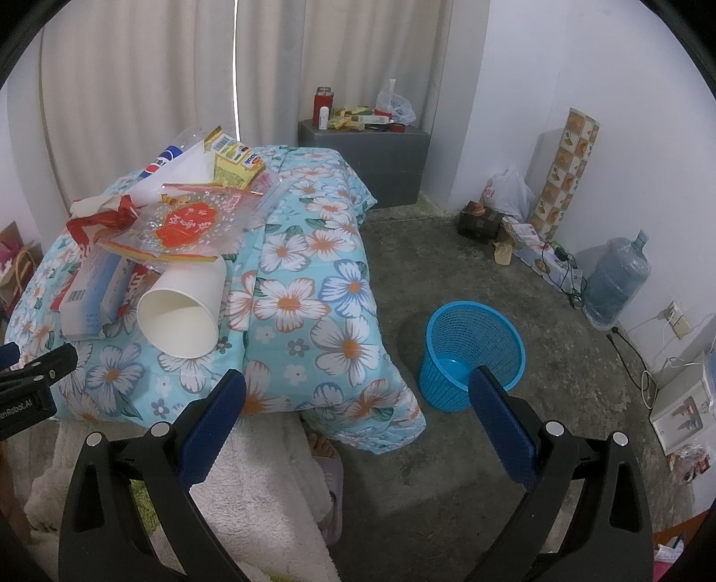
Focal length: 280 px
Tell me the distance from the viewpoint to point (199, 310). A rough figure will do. Roughly 0.19 metres.
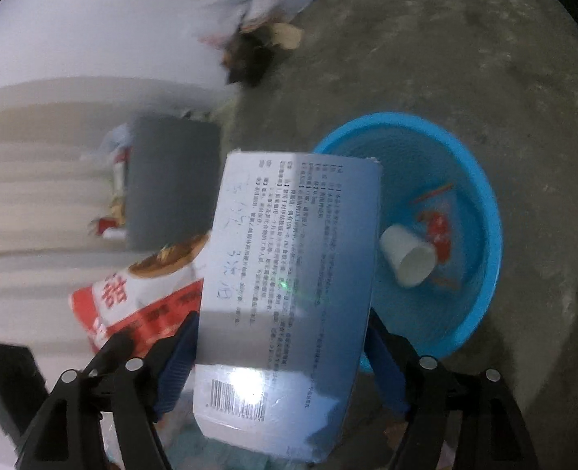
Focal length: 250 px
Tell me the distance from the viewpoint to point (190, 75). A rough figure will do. Roughly 0.82 metres.
